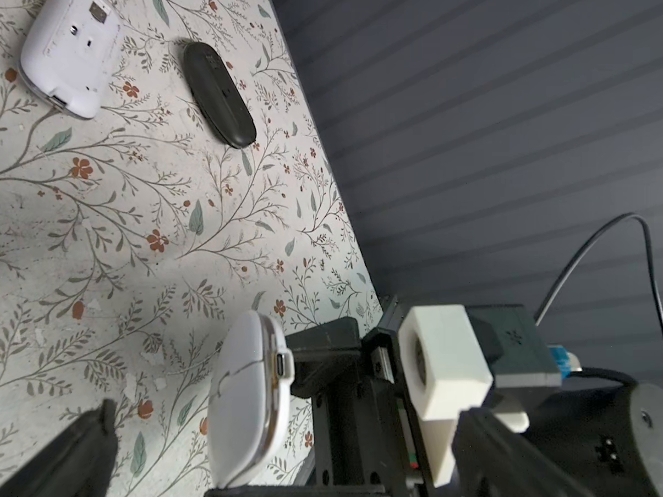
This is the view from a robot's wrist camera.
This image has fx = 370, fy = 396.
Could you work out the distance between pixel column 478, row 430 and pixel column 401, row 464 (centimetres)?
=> 9.8 cm
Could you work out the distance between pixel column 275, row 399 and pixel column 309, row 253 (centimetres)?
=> 35.5 cm
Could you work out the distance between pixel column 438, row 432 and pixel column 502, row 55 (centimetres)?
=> 53.7 cm
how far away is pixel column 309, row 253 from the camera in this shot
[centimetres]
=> 48.4 cm
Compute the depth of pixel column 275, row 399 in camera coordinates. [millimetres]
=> 132 mm
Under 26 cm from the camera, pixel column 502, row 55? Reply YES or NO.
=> NO
